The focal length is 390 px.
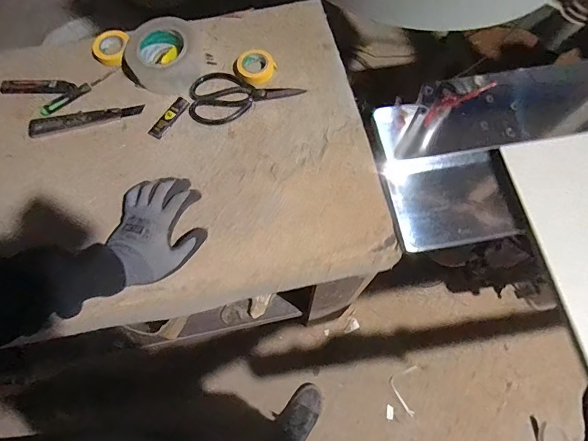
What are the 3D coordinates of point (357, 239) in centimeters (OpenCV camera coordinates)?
(9.3, 2.7, 56.7)

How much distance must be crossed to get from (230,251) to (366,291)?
99.9 centimetres

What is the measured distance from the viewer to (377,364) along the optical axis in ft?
4.624

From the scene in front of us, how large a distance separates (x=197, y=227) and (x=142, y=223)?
0.252ft

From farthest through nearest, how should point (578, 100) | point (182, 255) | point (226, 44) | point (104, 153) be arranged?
point (578, 100), point (226, 44), point (104, 153), point (182, 255)

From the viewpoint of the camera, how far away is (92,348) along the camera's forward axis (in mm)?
1129

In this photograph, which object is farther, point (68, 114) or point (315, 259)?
point (68, 114)

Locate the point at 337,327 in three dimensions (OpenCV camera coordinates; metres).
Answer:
(0.162, 0.397, 1.432)

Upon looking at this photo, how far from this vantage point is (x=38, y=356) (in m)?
1.015

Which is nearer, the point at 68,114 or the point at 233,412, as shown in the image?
the point at 68,114

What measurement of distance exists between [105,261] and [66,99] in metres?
0.324

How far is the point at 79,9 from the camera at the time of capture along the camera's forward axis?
1949 mm

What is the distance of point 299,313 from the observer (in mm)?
1171

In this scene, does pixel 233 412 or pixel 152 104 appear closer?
pixel 152 104

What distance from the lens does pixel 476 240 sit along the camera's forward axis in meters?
0.558

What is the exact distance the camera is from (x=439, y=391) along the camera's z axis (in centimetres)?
137.0

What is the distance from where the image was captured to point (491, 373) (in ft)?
4.573

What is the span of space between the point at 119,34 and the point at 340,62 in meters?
0.393

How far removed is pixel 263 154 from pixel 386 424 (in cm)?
115.2

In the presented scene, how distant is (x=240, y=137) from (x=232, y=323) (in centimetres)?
66.1

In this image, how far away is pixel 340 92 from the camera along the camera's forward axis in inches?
25.29

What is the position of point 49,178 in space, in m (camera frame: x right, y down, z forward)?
(-0.390, -0.067, 0.612)

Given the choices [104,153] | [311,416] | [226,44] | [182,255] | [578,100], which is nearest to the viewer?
[182,255]
